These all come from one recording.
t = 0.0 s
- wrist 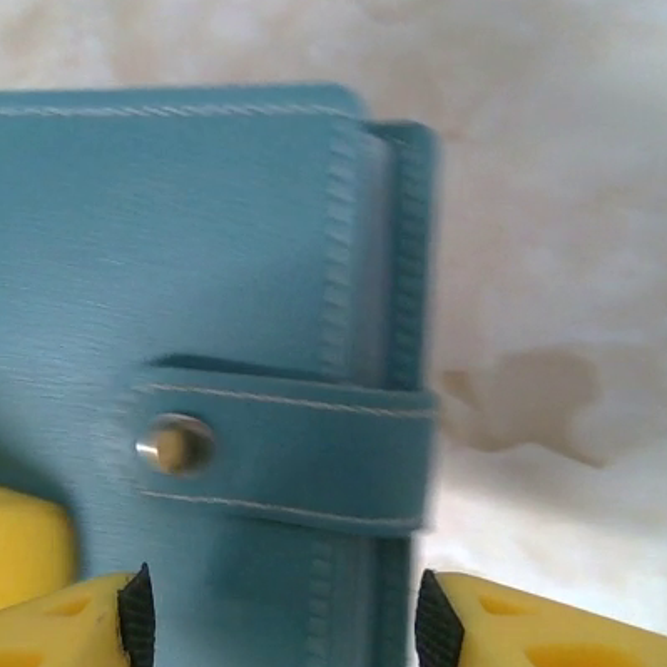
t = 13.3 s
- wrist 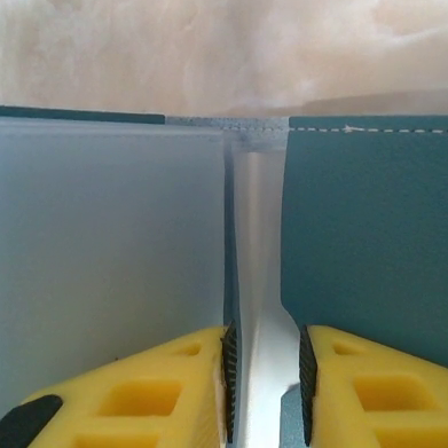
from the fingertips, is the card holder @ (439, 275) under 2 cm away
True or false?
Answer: false
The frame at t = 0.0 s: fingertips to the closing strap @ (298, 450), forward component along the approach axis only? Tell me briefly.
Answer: 1.1 cm more.
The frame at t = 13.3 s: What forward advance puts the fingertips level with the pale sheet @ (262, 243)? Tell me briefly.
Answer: The pale sheet @ (262, 243): 2.1 cm.
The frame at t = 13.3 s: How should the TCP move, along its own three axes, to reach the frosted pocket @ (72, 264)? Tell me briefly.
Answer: About 3.5 cm left, 2.4 cm up and 0.4 cm back.
